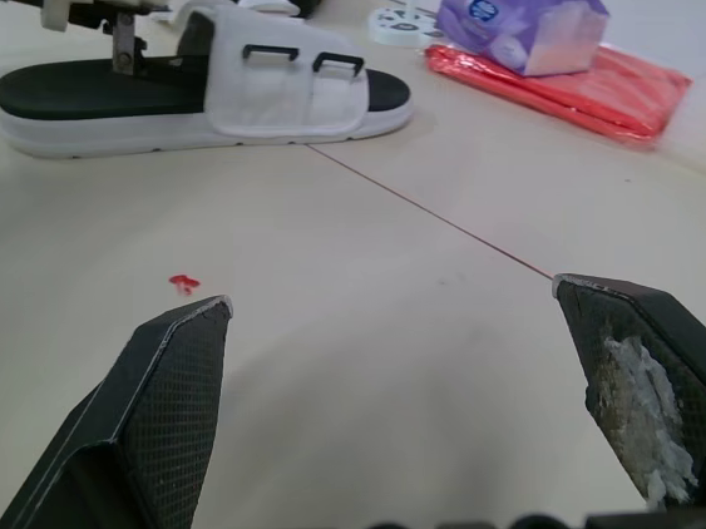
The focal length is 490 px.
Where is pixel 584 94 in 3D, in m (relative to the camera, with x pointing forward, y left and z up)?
(0.389, -0.186, 0.136)

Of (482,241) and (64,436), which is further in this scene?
(482,241)

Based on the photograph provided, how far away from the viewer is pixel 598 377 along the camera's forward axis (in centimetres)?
8.4

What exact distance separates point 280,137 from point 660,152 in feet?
0.987

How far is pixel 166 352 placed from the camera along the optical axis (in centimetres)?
7.1

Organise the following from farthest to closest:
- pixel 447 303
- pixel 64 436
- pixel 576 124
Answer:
pixel 576 124, pixel 447 303, pixel 64 436

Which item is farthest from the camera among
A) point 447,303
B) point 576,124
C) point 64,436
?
point 576,124

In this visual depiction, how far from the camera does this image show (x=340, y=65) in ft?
0.958

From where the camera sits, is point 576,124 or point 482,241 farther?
point 576,124

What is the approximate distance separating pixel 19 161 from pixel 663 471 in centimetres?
31.0

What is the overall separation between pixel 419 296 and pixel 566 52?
31.7cm

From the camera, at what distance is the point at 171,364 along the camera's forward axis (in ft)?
0.238

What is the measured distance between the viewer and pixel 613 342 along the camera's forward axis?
78 mm

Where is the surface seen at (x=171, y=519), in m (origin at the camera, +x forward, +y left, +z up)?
(0.069, 0.026, -0.036)

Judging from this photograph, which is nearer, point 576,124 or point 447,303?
point 447,303

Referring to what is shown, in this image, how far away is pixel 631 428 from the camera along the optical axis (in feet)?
0.242

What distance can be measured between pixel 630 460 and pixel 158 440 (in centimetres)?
7.0

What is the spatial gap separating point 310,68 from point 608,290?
247mm

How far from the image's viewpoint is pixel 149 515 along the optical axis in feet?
0.209

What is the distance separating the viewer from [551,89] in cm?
39.5

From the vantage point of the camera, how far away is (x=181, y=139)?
282 millimetres

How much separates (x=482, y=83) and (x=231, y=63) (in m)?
0.240

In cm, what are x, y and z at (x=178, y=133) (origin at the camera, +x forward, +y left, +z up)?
(27.9, 9.9, 7.4)
